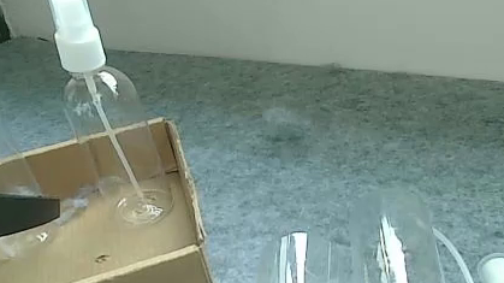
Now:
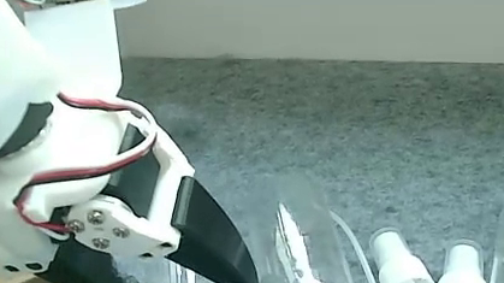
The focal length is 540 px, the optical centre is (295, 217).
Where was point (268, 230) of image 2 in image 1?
[369, 243]
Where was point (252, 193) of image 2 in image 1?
[354, 203]
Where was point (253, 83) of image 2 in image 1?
[358, 94]
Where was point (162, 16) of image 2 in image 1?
[275, 22]
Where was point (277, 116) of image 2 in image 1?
[381, 128]
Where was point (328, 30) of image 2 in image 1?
[441, 46]
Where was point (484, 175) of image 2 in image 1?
out of view
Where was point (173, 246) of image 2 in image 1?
moved
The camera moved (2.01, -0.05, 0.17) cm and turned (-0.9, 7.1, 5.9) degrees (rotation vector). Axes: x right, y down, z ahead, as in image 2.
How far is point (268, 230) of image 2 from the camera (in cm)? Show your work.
In image 1: (369, 243)
Lens distortion: small
With the camera's turn undone = (369, 243) rotated by (0.9, -7.1, -5.9) degrees = (304, 230)
Shift in x = 304 - 268 = 36 px
Pixels from centre = 304 - 295 = 9 px
Depth = (focal length × move right - pixels from centre × move ahead) / shift = (540 × 2.01 - 9 × 0.17) / 36 = (1085.4 - 1.53) / 36 = 1083.87 / 36 = 30.1 cm
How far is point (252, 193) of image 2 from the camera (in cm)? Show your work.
In image 1: (354, 203)
Lens distortion: small
With the camera's turn undone = (354, 203) rotated by (0.9, -7.1, -5.9) degrees = (285, 192)
Shift in x = 285 - 252 = 33 px
Pixels from centre = 285 - 295 = -10 px
Depth = (focal length × move right - pixels from centre × move ahead) / shift = (540 × 2.01 - (-10) × 0.17) / 33 = (1085.4 - (-1.7)) / 33 = 1087.1 / 33 = 32.9 cm
